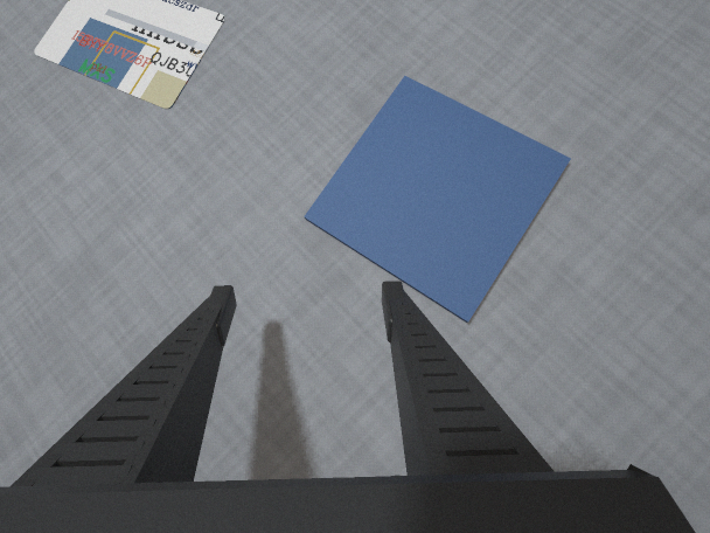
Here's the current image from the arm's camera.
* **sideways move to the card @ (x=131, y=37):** left 9.0 centimeters
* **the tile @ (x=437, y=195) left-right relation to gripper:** right
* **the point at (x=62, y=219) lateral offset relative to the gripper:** left 11.2 centimeters
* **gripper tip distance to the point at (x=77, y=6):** 20.2 centimeters
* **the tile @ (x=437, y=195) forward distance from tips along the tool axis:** 4.4 centimeters
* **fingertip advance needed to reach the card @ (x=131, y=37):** 12.6 centimeters
